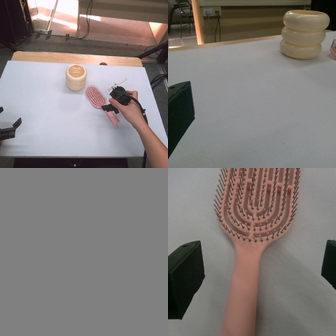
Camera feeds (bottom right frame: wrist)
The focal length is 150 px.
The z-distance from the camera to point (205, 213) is 153 mm.
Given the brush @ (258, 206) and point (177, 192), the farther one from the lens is point (177, 192).
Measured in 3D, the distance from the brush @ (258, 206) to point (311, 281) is 84 mm.
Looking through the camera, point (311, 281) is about 140 mm away.
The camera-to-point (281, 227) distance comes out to 133 mm.
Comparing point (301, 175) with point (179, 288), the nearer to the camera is point (179, 288).
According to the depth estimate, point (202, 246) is 149 mm from the camera.
